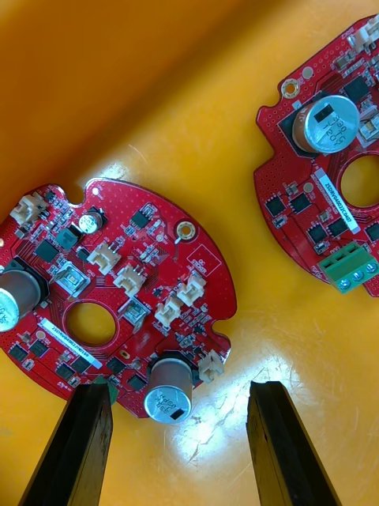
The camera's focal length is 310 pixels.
For the silver capacitor near (x=170, y=387), the width is 1.5 centimetres.
